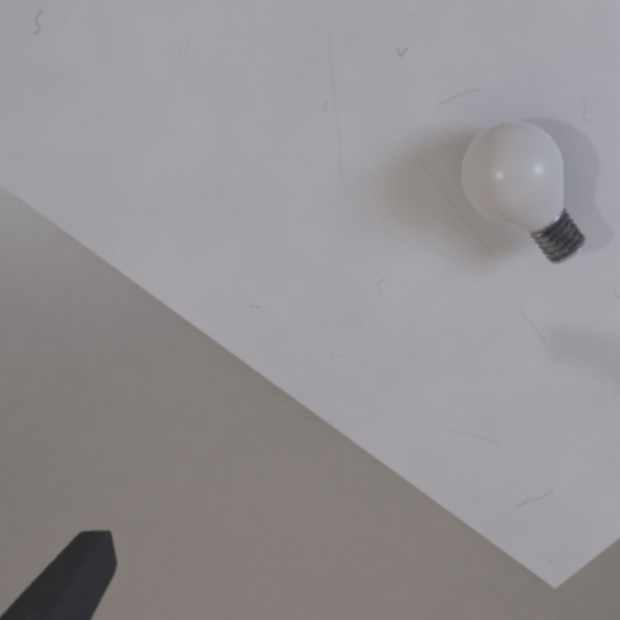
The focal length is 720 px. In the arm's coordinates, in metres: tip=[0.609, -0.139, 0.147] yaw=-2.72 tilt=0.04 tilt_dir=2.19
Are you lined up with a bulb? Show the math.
Bulb: pixel (522, 186)
Spot straight below the gripper: (398, 260)
Error right in the image ~ 0.036 m
Error up in the image ~ 0.033 m
Image right, in the arm's axes = (cos(yaw), sin(yaw)) = (cos(-2.72), sin(-2.72)) = (-0.912, -0.409)
Image up, in the arm's axes = (-sin(yaw), cos(yaw)) = (0.409, -0.912)
Move = error right * image right + error up * image up = 0.036 * (-0.912, -0.409) + 0.033 * (0.409, -0.912) = (-0.019, -0.045) m
New position = tip + move = (0.609, -0.139) + (-0.019, -0.045) = (0.590, -0.184) m
Length of the move = sqrt((-0.019)**2 + (-0.045)**2) = 0.049 m
Lined up (within 0.02 m)? 0.049 >= 0.02, so no
